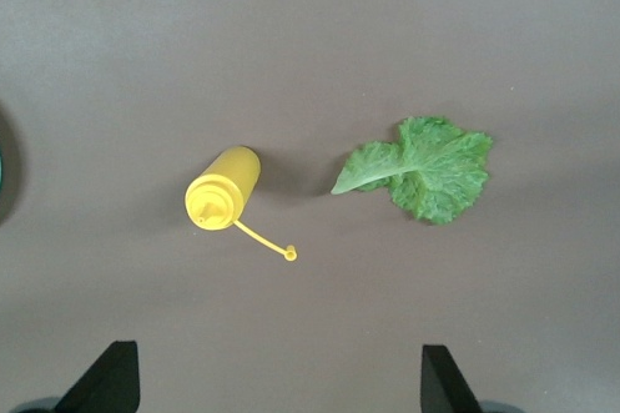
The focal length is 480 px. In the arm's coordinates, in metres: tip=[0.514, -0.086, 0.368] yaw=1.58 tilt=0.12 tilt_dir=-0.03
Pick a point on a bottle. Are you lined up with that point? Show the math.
Bottle: pixel (217, 196)
Spot straight below the gripper: (303, 156)
Gap right in the image ~ -0.065 m
Gap up in the image ~ -0.003 m
Image right, in the arm's axes = (cos(yaw), sin(yaw)) = (cos(1.58), sin(1.58)) = (-0.009, 1.000)
Image up, in the arm's axes = (-sin(yaw), cos(yaw)) = (-1.000, -0.009)
Move = gap right * image right + gap up * image up = -0.065 * (-0.009, 1.000) + (-0.003) * (-1.000, -0.009) = (0.004, -0.065) m
New position = tip + move = (0.514, -0.086) + (0.004, -0.065) = (0.518, -0.151) m
Length of the move = sqrt(0.004**2 + (-0.065)**2) = 0.065 m
Lined up (within 0.02 m)? 0.065 >= 0.02, so no
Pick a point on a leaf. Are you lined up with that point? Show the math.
Leaf: pixel (433, 175)
Spot straight below the gripper: (303, 156)
Gap right in the image ~ 0.137 m
Gap up in the image ~ -0.018 m
Image right, in the arm's axes = (cos(yaw), sin(yaw)) = (cos(1.58), sin(1.58)) = (-0.009, 1.000)
Image up, in the arm's axes = (-sin(yaw), cos(yaw)) = (-1.000, -0.009)
Move = gap right * image right + gap up * image up = 0.137 * (-0.009, 1.000) + (-0.018) * (-1.000, -0.009) = (0.017, 0.137) m
New position = tip + move = (0.514, -0.086) + (0.017, 0.137) = (0.531, 0.051) m
Length of the move = sqrt(0.017**2 + 0.137**2) = 0.138 m
Lined up (within 0.02 m)? 0.138 >= 0.02, so no
